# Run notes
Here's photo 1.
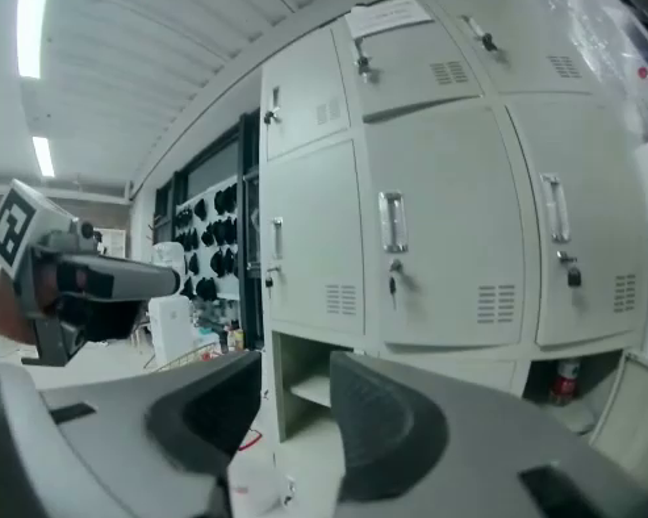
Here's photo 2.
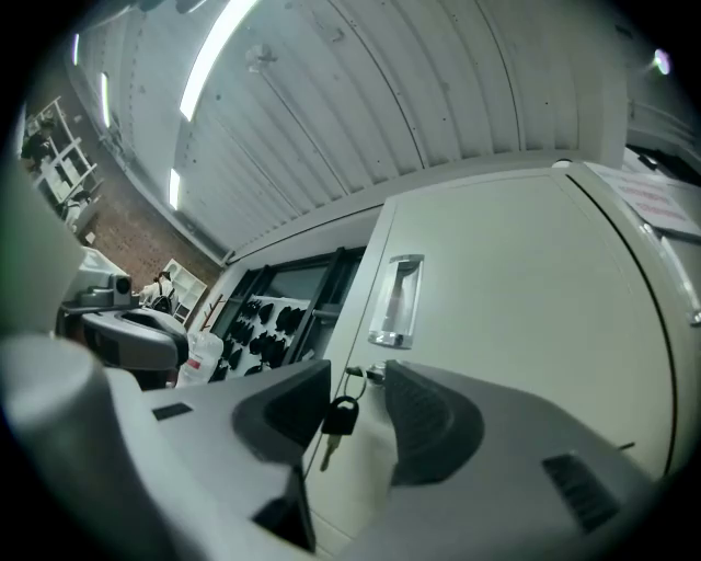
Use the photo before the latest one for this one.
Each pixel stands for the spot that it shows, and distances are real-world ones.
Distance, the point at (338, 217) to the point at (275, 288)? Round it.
I'd say 0.25 metres.
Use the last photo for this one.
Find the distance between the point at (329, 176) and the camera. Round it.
It's roughly 1.36 metres from the lens.
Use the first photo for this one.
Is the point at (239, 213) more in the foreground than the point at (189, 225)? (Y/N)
Y
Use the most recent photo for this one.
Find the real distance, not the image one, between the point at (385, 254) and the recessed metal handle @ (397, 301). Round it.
I'd say 0.08 metres.
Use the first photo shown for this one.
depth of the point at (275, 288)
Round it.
Close to 0.52 metres.
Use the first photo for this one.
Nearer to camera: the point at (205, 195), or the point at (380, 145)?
I'd say the point at (380, 145).
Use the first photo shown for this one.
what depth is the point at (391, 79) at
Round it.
I'd estimate 0.34 metres.
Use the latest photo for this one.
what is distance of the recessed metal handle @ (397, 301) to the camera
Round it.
Depth: 0.16 metres.
